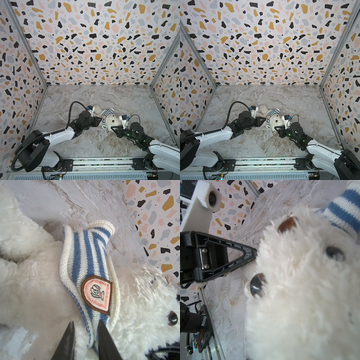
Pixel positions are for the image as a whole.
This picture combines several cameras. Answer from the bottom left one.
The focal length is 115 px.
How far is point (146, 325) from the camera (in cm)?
12.2
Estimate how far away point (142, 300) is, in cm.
12.1
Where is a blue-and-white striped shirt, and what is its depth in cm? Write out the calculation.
Location: (83, 254)
Opposite edges: (85, 229), (94, 344)
Apparent size = sqrt((94 - 85)^2 + (344 - 229)^2) = 115 px
True size: about 13.2 cm
Distance from the camera = focal length * true size / apparent size = 115 * 13.2 / 115 = 13.2 cm
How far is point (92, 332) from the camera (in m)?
0.10
